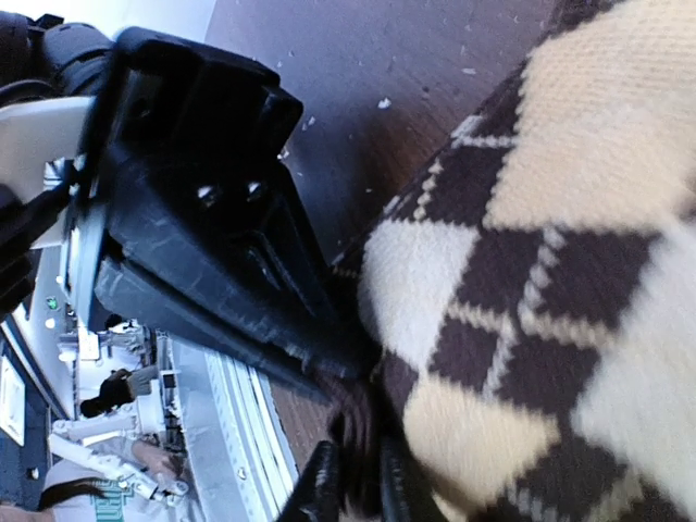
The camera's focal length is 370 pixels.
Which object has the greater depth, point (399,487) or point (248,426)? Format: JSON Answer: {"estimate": "point (248,426)"}
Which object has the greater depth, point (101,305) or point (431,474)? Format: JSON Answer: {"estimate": "point (101,305)"}
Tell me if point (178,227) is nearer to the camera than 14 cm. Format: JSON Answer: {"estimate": true}
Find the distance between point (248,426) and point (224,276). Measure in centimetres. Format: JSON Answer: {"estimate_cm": 18.7}
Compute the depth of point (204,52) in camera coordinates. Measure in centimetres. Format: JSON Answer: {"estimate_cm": 8.8}
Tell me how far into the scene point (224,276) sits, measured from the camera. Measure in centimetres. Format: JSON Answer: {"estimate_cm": 8.3}
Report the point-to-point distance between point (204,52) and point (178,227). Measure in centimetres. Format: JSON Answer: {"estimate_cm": 5.2}
